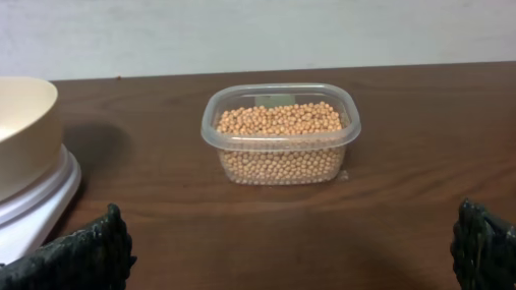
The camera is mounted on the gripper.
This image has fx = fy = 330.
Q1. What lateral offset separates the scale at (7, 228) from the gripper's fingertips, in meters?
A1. 0.237 m left.

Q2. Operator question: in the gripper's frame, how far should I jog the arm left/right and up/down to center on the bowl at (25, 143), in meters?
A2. 0.213 m left; 0.055 m down.

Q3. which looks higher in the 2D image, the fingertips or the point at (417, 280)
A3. The fingertips.

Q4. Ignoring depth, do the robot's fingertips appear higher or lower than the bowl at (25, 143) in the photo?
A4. Lower.

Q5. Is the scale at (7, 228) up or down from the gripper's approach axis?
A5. Down.

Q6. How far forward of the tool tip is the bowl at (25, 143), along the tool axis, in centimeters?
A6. Approximately 16.2 cm.

